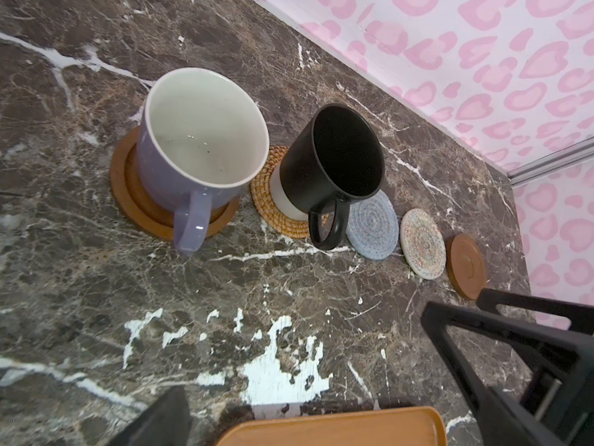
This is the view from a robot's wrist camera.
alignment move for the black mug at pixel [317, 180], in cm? Correction is 1.0 cm left and 0.1 cm up.
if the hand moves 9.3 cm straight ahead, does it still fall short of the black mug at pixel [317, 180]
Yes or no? Yes
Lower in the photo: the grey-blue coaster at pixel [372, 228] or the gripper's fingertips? The gripper's fingertips are lower in the photo.
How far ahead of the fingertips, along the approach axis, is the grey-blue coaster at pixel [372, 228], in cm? The grey-blue coaster at pixel [372, 228] is 31.7 cm ahead.
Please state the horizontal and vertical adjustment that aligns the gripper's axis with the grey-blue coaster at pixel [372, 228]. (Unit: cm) To line the gripper up with the grey-blue coaster at pixel [372, 228] in its own frame, it should move 6.0 cm right and 10.5 cm down.
